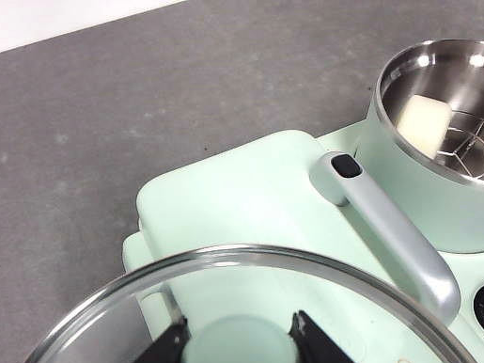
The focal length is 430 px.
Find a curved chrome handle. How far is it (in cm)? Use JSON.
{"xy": [341, 181], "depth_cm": 29.7}
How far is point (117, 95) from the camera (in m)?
0.532
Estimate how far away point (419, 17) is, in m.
0.620
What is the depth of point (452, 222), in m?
0.311
